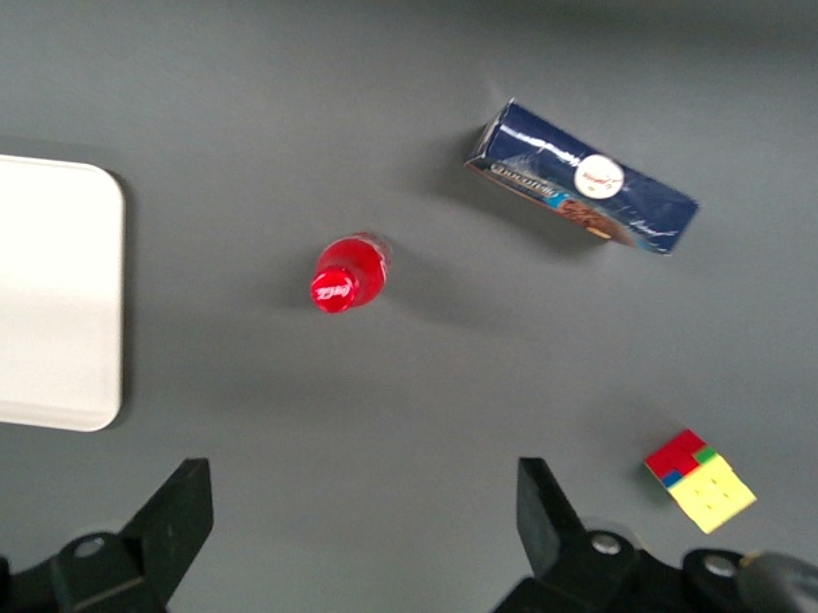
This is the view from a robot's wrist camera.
1. Packing a shelf left to right in the order shown in the photo, does the bottle at (350, 264) go in after or before the small multicoloured cube at (692, 471)?
before
2. Suppose the wrist-camera picture is spun 180 degrees. Of the bottle at (350, 264) or the small multicoloured cube at (692, 471), which ends up closer to the image's top?
the small multicoloured cube
3. If the items were listed from top to bottom as they appear in the image, would the bottle at (350, 264) come after the small multicoloured cube at (692, 471)?
no
4. If I drag the bottle at (350, 264) straight toward the small multicoloured cube at (692, 471), which way does it move in the image, right or left?
right
